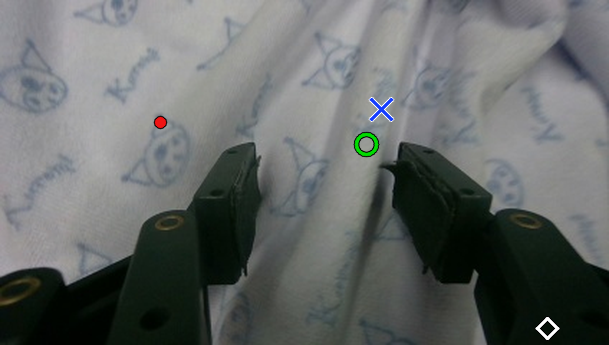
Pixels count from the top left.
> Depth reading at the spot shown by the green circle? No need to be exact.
107 millimeters
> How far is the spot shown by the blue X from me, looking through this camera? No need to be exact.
112 millimeters
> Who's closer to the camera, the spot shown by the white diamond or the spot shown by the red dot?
The spot shown by the white diamond
